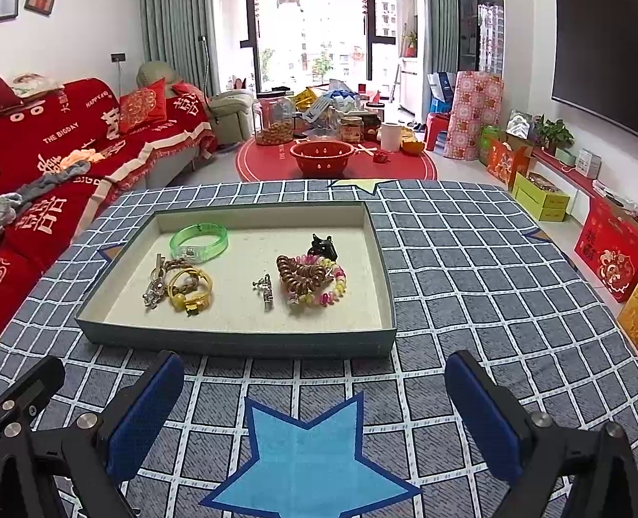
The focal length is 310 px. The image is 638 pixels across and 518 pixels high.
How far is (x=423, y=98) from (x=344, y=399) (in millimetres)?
3530

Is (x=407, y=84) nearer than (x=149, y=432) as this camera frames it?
No

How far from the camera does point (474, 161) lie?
2.36 meters

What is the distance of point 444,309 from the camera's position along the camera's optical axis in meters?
0.28

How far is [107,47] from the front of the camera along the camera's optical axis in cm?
181.6

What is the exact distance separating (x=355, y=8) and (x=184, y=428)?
16.305ft

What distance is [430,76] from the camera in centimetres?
266.6

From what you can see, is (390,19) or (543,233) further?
(390,19)

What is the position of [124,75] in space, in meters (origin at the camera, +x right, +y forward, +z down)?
(-1.863, 2.175, -1.785)

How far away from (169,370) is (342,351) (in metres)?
0.16

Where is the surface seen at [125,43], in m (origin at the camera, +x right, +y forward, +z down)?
(-1.905, 2.074, -2.162)

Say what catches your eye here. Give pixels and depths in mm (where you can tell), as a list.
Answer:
- dark TV (635, 72)
- beaded bracelet (339, 286)
- green bangle (199, 240)
- shallow grey-green tray (241, 343): 225 mm
- black clip (323, 247): 336 mm

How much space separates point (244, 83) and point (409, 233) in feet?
15.00

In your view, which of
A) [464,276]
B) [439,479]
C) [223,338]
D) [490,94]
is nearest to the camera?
[439,479]

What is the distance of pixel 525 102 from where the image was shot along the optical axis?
6.548 ft

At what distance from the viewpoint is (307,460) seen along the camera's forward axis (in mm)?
171

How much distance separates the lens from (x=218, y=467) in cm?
16.4

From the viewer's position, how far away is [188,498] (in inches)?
5.61
